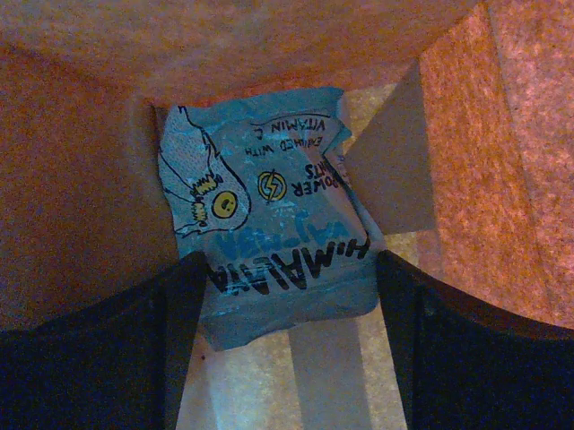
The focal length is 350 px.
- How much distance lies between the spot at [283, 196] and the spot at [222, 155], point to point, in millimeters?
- 30 mm
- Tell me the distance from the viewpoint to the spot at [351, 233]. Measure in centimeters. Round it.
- 14 cm
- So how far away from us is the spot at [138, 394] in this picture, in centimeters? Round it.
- 8 cm
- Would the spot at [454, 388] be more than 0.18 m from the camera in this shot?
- No
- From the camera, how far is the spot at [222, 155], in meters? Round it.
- 0.14 m
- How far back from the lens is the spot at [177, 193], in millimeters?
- 147 mm
